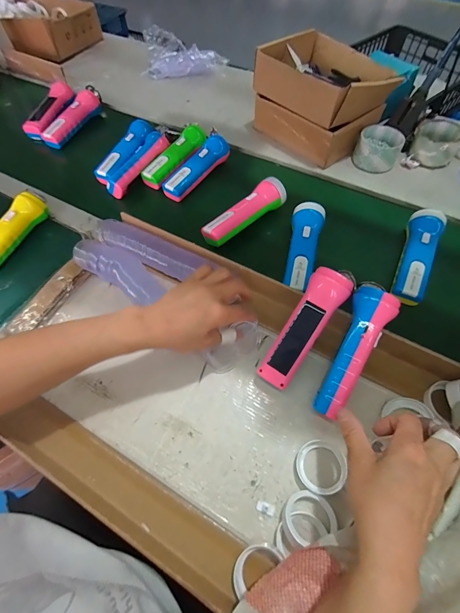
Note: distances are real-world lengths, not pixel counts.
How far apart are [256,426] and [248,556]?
12.5cm

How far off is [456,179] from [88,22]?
1.103 meters

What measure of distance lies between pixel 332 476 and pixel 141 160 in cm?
61.2

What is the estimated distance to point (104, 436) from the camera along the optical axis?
0.381 meters

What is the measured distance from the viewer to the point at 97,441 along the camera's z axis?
0.378 m

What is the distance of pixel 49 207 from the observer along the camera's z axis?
1.933ft

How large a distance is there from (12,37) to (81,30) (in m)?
0.189

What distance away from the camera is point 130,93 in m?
0.817

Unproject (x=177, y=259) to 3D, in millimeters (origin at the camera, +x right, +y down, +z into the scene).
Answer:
(-79, -70, 462)

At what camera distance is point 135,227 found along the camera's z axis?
491 millimetres

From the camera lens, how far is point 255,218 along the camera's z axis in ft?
1.714

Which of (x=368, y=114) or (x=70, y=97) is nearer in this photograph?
(x=368, y=114)

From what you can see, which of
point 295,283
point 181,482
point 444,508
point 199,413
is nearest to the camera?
point 444,508

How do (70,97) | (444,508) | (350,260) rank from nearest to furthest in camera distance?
(444,508)
(350,260)
(70,97)

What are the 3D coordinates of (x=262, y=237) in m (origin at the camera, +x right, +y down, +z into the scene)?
(0.066, -0.141, 0.620)

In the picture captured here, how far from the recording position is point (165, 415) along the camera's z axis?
1.285 feet

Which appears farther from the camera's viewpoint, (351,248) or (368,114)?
(368,114)

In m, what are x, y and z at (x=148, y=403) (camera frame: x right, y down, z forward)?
(-0.106, 0.127, 0.399)

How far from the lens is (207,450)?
37.0cm

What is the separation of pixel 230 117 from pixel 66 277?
0.535 metres

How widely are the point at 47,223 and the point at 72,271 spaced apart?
5.89 inches

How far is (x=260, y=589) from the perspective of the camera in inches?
10.54

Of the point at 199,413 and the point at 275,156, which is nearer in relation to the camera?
the point at 199,413
